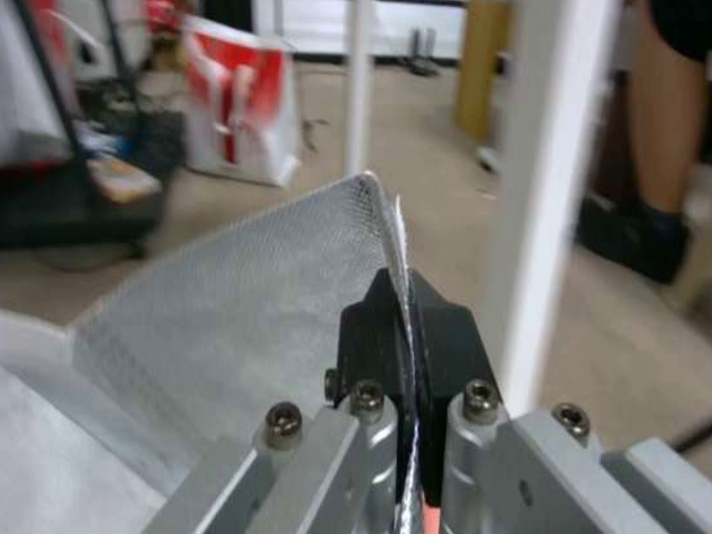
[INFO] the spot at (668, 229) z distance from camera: 1.0 meters
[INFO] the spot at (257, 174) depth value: 1.3 meters
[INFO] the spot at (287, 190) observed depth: 1.3 meters
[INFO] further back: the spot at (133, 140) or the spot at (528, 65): the spot at (133, 140)
